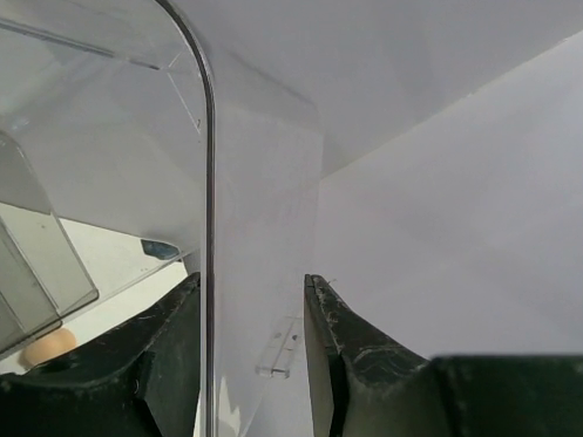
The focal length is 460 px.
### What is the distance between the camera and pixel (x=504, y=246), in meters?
0.731

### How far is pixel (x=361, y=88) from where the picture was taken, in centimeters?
66.3

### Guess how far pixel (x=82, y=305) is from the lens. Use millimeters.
405

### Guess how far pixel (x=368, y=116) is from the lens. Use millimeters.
737

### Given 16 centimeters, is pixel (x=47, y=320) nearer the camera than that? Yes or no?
no

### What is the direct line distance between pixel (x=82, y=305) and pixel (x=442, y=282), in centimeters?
56.1

